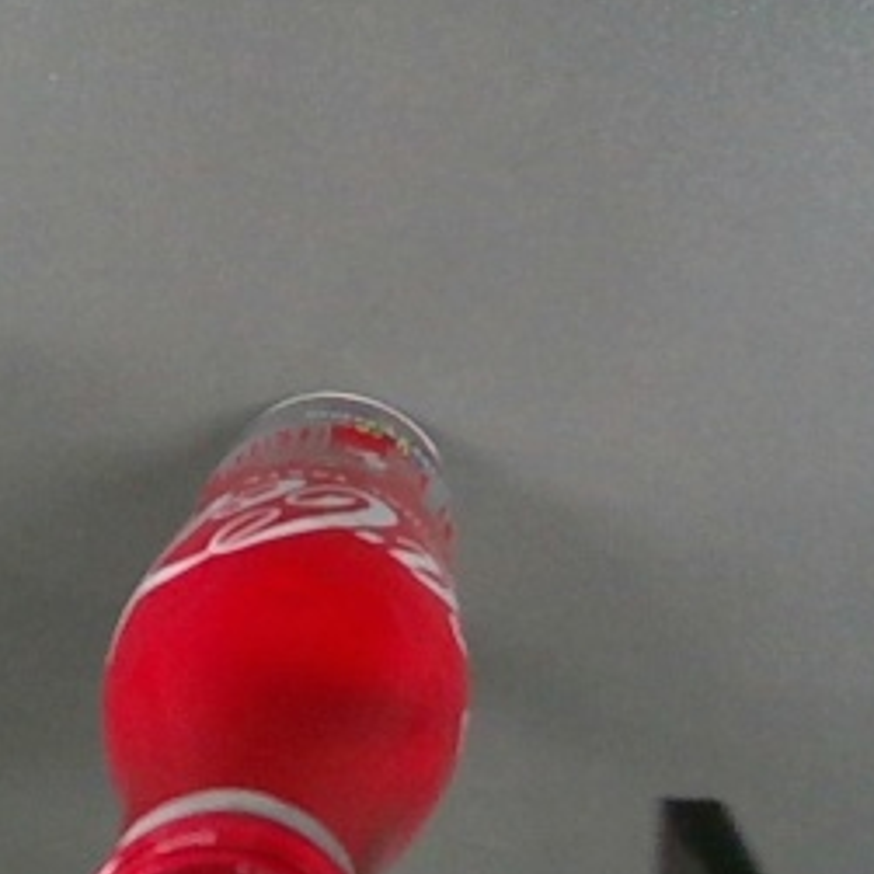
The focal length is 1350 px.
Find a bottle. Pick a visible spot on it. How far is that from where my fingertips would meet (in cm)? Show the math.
Where the fingertips would meet: at (286, 835), depth ≈ 15.5 cm
Bottle: at (280, 830), depth ≈ 13.1 cm
Ahead = object depth − fingertip depth = 13.1 − 15.5 = -2.4 cm
Right of the fingertips ≈ 0.1 cm
Down from the fingertips ≈ -0.9 cm
Straight-line distance = √(ahead² + right² + down²) = √((-2.4)² + 0.1² + (-0.9)²) = 2.6 cm
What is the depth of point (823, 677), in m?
0.294
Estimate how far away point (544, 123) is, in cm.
27.8
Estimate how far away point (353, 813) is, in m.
0.152
